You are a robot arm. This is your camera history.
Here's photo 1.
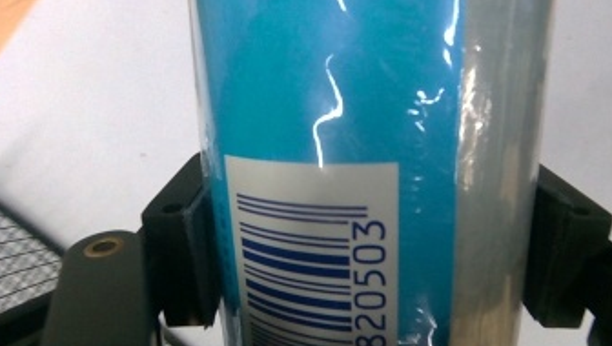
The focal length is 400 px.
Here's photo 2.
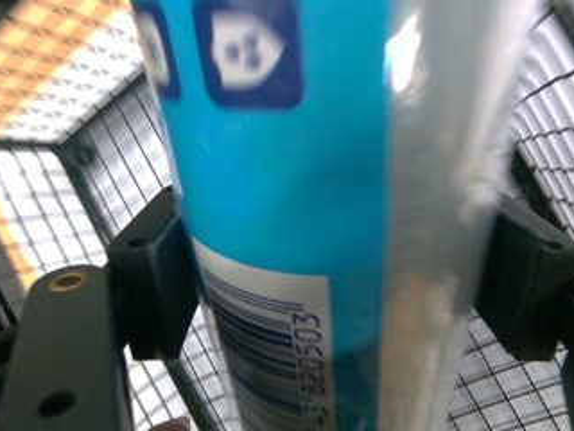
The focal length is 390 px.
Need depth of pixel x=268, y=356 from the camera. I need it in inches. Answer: 2.7 in
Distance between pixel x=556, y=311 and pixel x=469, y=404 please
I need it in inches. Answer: 4.7 in
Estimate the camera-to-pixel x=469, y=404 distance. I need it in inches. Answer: 6.8 in
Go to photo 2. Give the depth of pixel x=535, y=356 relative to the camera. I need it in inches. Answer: 3.2 in
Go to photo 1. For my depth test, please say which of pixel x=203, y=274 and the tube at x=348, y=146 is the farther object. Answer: pixel x=203, y=274
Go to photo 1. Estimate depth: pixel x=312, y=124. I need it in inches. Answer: 2.4 in
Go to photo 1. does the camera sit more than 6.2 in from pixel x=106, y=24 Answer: yes
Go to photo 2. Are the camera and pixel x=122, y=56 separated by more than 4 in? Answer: yes
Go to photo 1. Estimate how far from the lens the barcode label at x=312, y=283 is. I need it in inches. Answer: 2.6 in
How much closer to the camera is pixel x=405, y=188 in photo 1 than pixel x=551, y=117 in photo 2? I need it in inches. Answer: 3.4 in
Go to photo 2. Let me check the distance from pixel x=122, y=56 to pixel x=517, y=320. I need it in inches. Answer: 8.2 in
